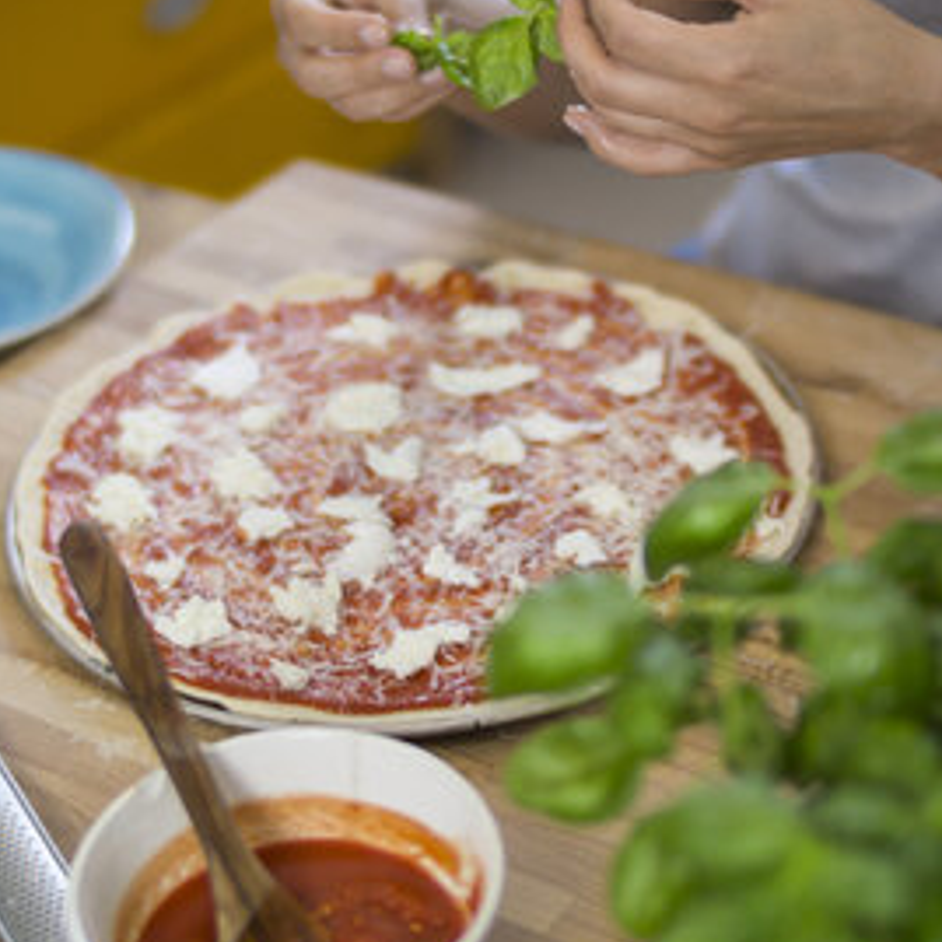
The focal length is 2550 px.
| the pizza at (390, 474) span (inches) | 12.8 |
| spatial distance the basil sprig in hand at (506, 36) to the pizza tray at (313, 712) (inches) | 10.7 |
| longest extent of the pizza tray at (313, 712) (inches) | 10.8 |
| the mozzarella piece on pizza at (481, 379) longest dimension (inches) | 1.9 |
